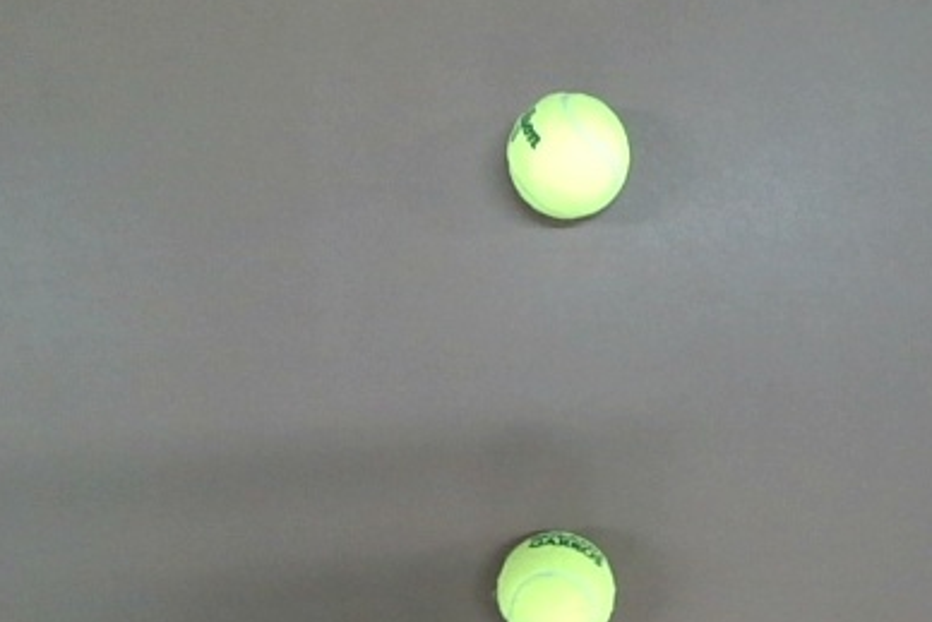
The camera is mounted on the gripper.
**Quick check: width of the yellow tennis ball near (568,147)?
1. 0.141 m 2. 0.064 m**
2. 0.064 m

